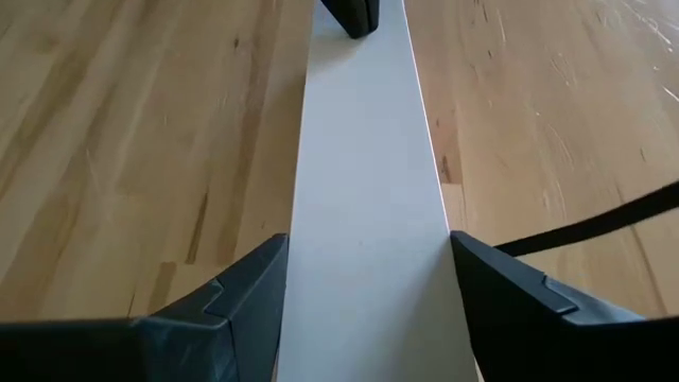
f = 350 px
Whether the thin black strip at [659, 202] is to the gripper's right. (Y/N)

Y

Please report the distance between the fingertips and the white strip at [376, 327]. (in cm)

2.7 centimeters

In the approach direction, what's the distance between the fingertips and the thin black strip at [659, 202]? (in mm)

82 millimeters

